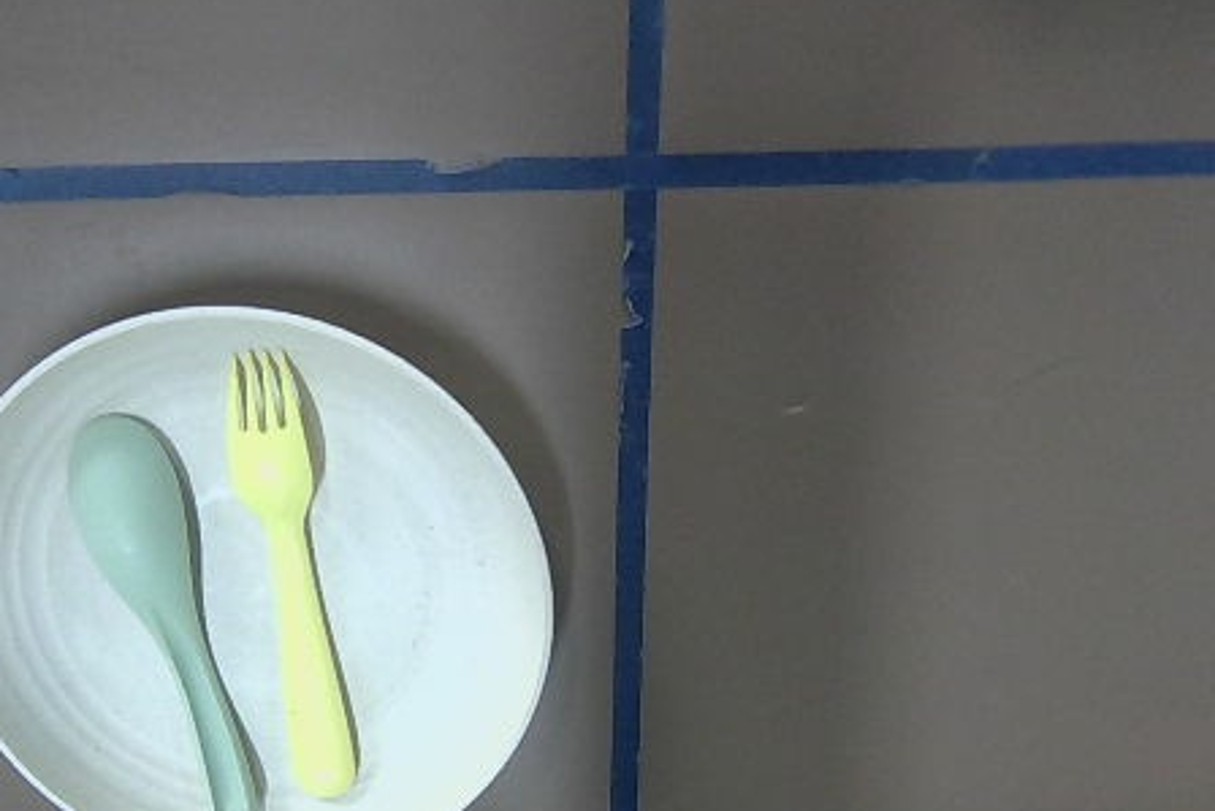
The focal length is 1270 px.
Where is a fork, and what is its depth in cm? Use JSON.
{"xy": [264, 435], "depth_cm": 39.4}
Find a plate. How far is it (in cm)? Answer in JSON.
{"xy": [432, 562], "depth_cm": 42.2}
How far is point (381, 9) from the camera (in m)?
0.36
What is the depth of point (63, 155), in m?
0.38
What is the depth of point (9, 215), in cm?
38.6
